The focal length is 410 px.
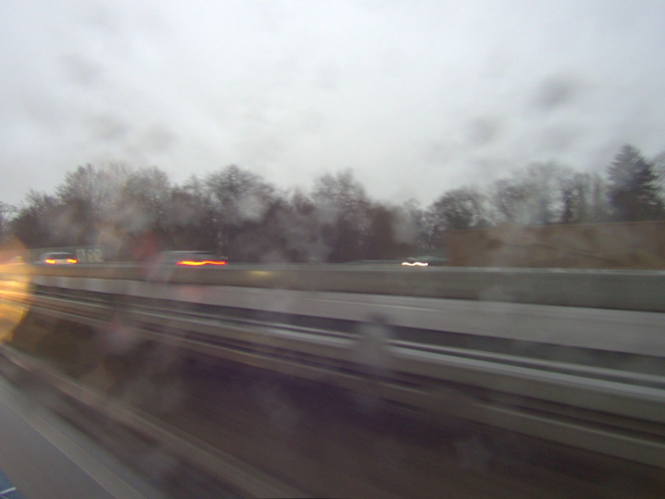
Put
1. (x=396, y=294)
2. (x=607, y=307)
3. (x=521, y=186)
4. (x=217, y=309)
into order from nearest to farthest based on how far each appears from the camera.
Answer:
1. (x=607, y=307)
2. (x=396, y=294)
3. (x=217, y=309)
4. (x=521, y=186)

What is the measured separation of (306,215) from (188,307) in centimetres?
4403

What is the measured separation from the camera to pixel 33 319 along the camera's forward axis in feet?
28.0

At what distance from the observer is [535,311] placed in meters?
2.26

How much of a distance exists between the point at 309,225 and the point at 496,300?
1769 inches

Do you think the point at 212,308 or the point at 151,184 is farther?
the point at 151,184

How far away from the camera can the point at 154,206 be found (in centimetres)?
5083

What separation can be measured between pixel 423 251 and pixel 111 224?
2046 inches

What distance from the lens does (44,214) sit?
60.7m

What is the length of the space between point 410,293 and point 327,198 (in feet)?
190

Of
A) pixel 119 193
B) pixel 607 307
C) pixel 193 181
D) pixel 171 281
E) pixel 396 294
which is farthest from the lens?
pixel 119 193

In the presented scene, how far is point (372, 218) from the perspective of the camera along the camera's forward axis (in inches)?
1890

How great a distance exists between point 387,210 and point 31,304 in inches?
1957

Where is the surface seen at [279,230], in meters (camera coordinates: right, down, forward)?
(-6.09, -2.13, 46.36)

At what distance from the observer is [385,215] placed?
2177 inches

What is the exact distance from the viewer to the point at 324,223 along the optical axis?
49.2 meters

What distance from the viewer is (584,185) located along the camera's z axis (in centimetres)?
6529

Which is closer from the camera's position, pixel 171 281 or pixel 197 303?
pixel 171 281

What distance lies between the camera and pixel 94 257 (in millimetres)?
44865

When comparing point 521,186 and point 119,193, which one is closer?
point 119,193

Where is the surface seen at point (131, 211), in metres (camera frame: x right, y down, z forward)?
(-23.75, -4.35, 47.28)

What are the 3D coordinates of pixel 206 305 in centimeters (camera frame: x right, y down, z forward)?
(-327, 143, 1056)

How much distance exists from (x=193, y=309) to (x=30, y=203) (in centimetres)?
7197
